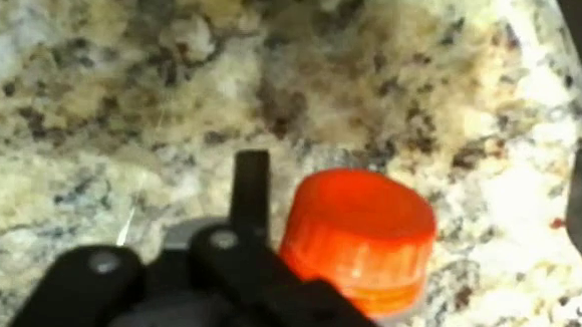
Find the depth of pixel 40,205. 7.3 inches
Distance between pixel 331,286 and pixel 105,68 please 3.6 inches
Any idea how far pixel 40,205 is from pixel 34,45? 1.7 inches
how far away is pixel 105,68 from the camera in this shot 6.7 inches
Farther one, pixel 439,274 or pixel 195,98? Pixel 439,274
